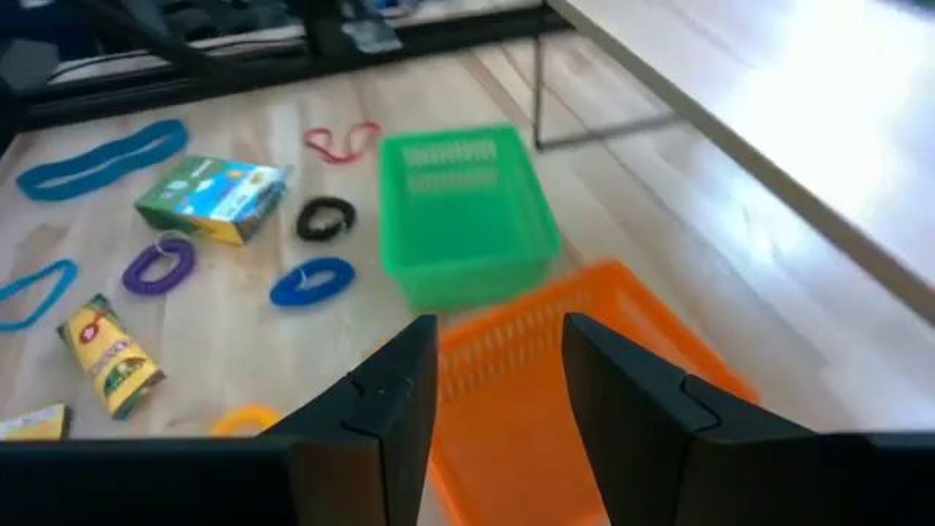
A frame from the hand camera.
delta to the yellow crayon box at x=124, y=373 (gripper frame): left by 0.218 m, down by 0.108 m, forward by 0.147 m
Euclidean distance to the orange tray at x=512, y=475 from fingertips: 0.177 m
